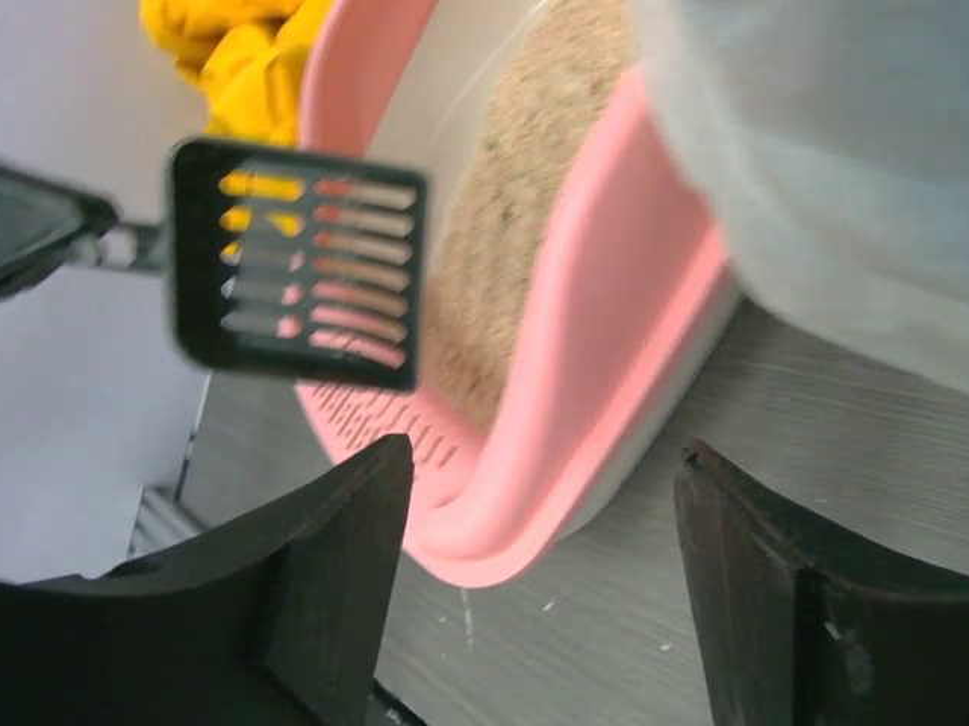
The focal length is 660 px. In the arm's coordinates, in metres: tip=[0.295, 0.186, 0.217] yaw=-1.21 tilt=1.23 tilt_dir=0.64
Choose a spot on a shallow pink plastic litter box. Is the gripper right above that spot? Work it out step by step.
Shallow pink plastic litter box: pixel (620, 331)
Spot straight below the gripper: (813, 494)
Offset right in the image ≈ -0.039 m
Offset up in the image ≈ 0.062 m
Image right, in the arm's axes = (cos(yaw), sin(yaw)) = (cos(-1.21), sin(-1.21)) = (0.353, -0.936)
Image up, in the arm's axes = (-sin(yaw), cos(yaw)) = (0.936, 0.353)
Move = offset right × image right + offset up × image up = -0.039 × (0.353, -0.936) + 0.062 × (0.936, 0.353) = (0.044, 0.058) m
New position = tip + move = (0.295, 0.186) + (0.044, 0.058) = (0.339, 0.244) m
Length of the move = √(0.044² + 0.058²) = 0.073 m
Lined up (within 0.02 m)? 0.073 ≥ 0.02, so no
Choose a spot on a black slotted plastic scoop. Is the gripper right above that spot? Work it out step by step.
Black slotted plastic scoop: pixel (294, 227)
Spot straight below the gripper: (813, 494)
Offset right in the image ≈ -0.148 m
Offset up in the image ≈ 0.110 m
Image right, in the arm's axes = (cos(yaw), sin(yaw)) = (cos(-1.21), sin(-1.21)) = (0.353, -0.936)
Image up, in the arm's axes = (-sin(yaw), cos(yaw)) = (0.936, 0.353)
Move = offset right × image right + offset up × image up = -0.148 × (0.353, -0.936) + 0.110 × (0.936, 0.353) = (0.051, 0.177) m
New position = tip + move = (0.295, 0.186) + (0.051, 0.177) = (0.346, 0.363) m
Length of the move = √(0.051² + 0.177²) = 0.184 m
Lined up (within 0.02 m)? 0.184 ≥ 0.02, so no
